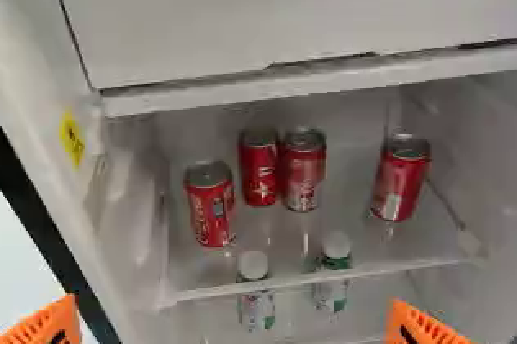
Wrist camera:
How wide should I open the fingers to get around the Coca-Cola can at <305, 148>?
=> 5.6 cm wide.
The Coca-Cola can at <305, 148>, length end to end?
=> It's about 10.8 cm long.
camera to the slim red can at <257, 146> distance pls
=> It's 48.8 cm away.
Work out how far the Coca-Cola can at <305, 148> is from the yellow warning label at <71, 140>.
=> Just about 29.7 cm.
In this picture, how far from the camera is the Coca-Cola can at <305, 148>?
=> 48.0 cm or so.
